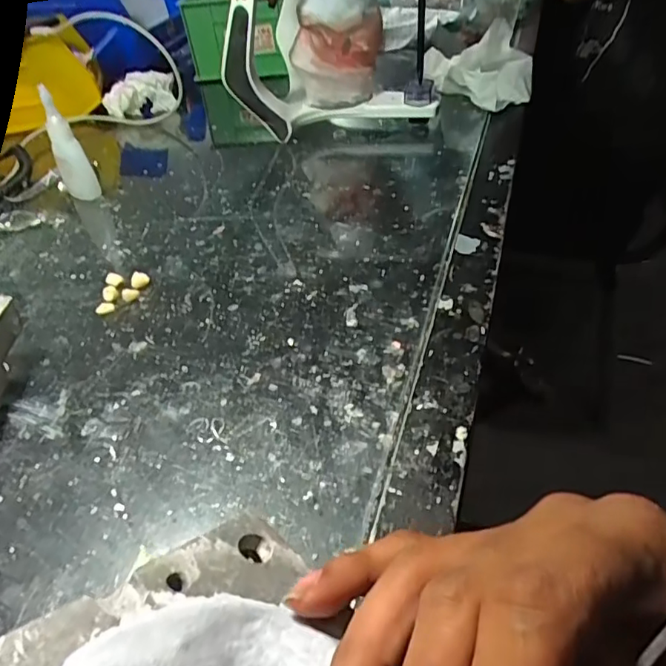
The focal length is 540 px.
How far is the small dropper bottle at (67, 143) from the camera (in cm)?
43.6
